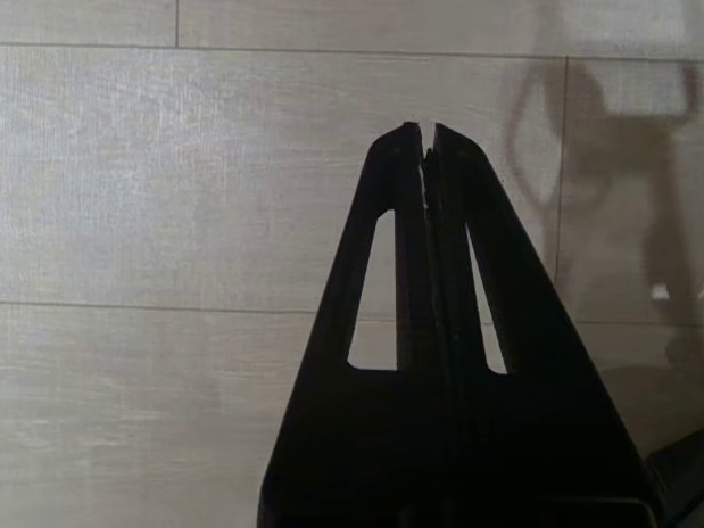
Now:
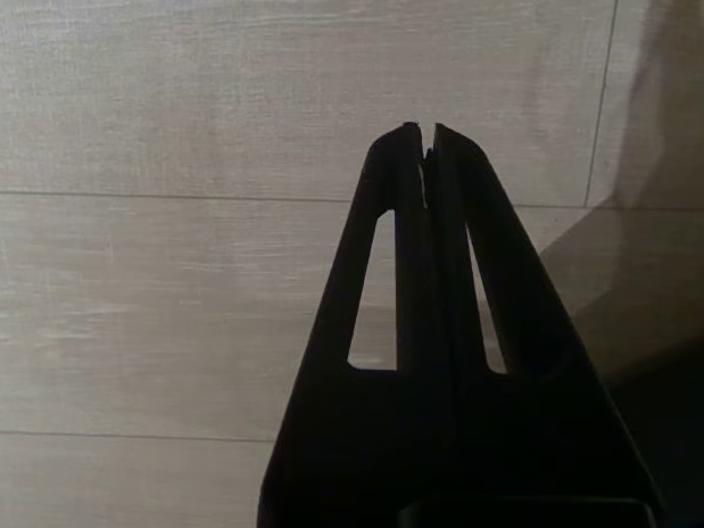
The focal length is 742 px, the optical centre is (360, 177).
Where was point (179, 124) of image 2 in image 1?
[218, 246]
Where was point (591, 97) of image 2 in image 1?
[550, 225]
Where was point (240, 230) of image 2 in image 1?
[262, 340]
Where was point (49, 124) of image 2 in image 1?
[113, 245]
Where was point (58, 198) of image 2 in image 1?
[112, 310]
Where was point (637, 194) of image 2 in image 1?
[596, 308]
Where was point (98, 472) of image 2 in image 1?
out of view
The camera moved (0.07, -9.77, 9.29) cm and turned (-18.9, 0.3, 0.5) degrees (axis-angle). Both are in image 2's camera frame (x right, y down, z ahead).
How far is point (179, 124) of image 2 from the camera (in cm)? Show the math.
Match in image 1: (218, 246)
Lens distortion: small
Without the rotation = (218, 246) rotated by (18.9, -0.3, -0.5) degrees = (210, -1)
Shift in y = -1 - 124 = -125 px
Pixels from centre = -1 - 177 = -178 px
Depth = (focal length × move down - pixels from centre × move ahead) / shift = (742 × (-9.77) - (-178) × 9.29) / (-125) = (-7249.34 - (-1653.62)) / (-125) = -5595.72 / (-125) = 44.8 cm
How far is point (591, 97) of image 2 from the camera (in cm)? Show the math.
Match in image 1: (550, 225)
Lens distortion: small
Without the rotation = (550, 225) rotated by (18.9, -0.3, -0.5) degrees = (552, -26)
Shift in y = -26 - 97 = -123 px
Pixels from centre = -26 - 177 = -203 px
Depth = (focal length × move down - pixels from centre × move ahead) / shift = (742 × (-9.77) - (-203) × 9.29) / (-123) = (-7249.34 - (-1885.87)) / (-123) = -5363.47 / (-123) = 43.6 cm
